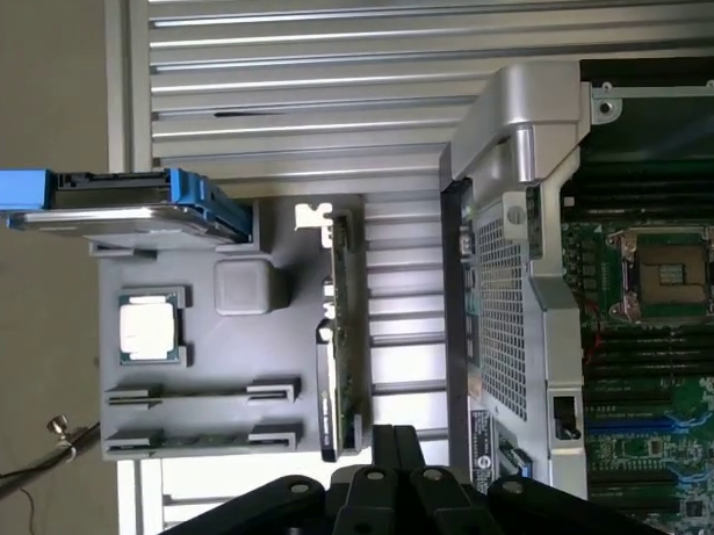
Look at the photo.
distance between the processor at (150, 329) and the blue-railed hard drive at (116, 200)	158 millimetres
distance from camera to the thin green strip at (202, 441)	357 millimetres
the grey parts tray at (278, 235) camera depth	376 millimetres
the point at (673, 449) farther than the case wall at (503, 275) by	88 millimetres
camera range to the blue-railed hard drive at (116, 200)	228 millimetres
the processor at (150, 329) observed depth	356 millimetres
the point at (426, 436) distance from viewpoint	371 millimetres
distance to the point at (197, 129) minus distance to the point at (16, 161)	-849 millimetres
